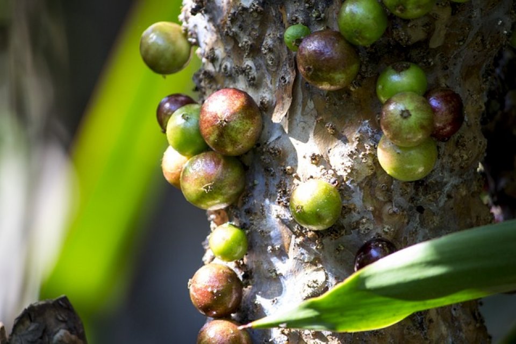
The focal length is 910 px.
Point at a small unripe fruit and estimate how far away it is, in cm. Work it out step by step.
Location: (230, 121)
Edges: (222, 88), (238, 155)
Apparent size = √((238 − 222)² + (155 − 88)²) = 69 px
Real size ≈ 2.3 cm
Distance from the camera = focal length × real size ÷ apparent size = 910 × 2.3 ÷ 69 = 30.3 cm
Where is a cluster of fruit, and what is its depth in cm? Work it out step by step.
Location: (414, 121)
Edges: (411, 180), (415, 65)
Apparent size = √((415 − 411)² + (180 − 65)²) = 115 px
Real size ≈ 3.6 cm
Distance from the camera = focal length × real size ÷ apparent size = 910 × 3.6 ÷ 115 = 28.5 cm
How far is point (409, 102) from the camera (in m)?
0.280
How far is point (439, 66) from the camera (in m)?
0.299
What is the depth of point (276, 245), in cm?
31.6
